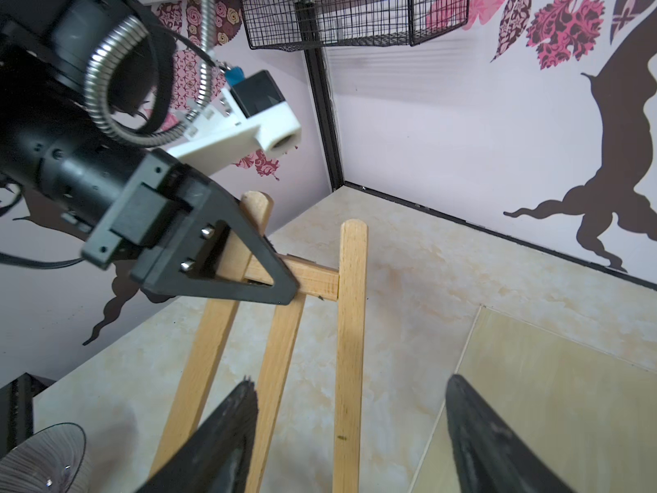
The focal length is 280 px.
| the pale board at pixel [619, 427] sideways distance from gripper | Right 0.281 m |
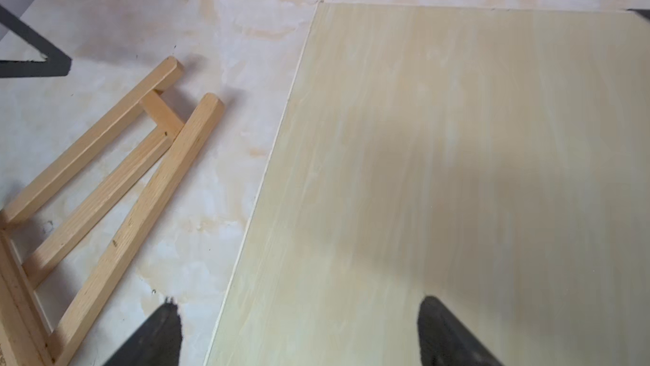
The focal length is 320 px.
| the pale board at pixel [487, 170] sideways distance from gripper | Right 0.141 m |
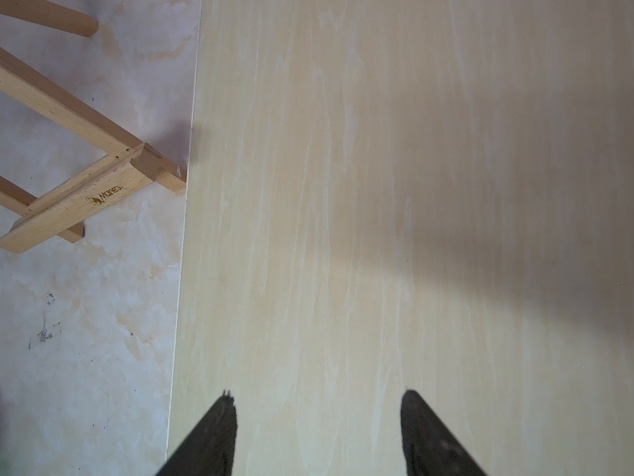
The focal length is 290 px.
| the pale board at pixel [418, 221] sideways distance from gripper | Right 0.061 m |
